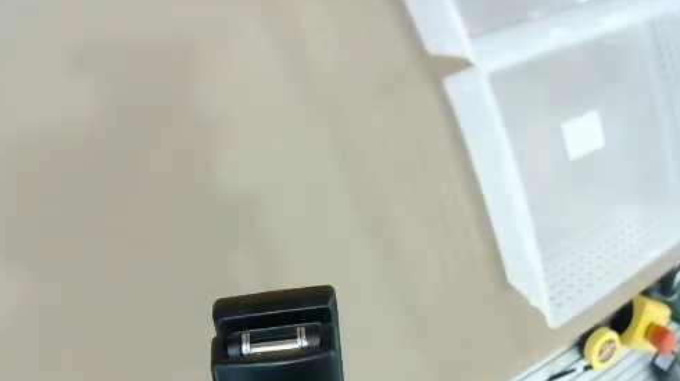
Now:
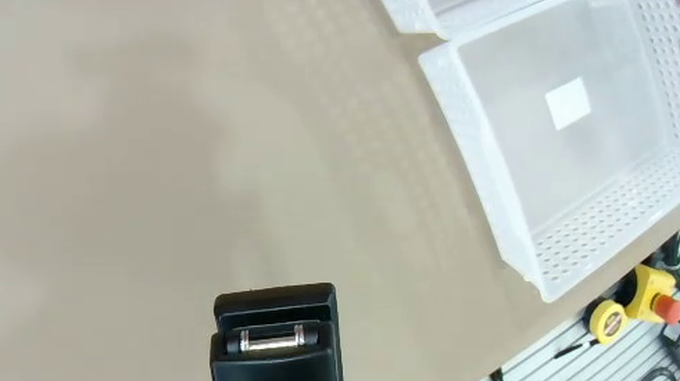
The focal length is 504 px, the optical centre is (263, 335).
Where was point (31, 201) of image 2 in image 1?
[46, 195]
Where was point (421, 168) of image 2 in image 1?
[437, 189]
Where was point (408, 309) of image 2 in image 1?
[414, 327]
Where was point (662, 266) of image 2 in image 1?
[658, 297]
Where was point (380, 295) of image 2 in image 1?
[389, 312]
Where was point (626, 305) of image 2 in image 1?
[621, 333]
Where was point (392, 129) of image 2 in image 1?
[412, 148]
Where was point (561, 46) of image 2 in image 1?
[579, 77]
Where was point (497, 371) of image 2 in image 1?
out of view
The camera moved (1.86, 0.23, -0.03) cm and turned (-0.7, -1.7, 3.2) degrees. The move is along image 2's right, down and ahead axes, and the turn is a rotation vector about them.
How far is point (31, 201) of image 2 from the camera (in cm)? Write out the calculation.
Match in image 1: (46, 195)
Lens distortion: too large to triangulate
Depth ~ 33.1 cm
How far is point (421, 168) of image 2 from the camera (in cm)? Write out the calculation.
Match in image 1: (437, 189)
Lens distortion: too large to triangulate
Depth ~ 36.8 cm
